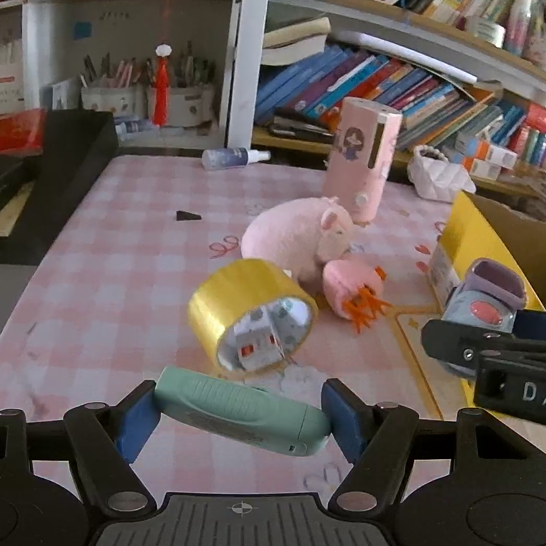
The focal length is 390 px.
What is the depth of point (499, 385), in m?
0.11
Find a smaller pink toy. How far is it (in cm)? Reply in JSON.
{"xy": [353, 284], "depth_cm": 32.9}
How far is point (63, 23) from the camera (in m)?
0.65
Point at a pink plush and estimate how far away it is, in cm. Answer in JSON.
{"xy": [298, 235], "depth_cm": 34.1}
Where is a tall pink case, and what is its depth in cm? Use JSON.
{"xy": [368, 126], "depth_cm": 43.8}
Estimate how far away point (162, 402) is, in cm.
13.4
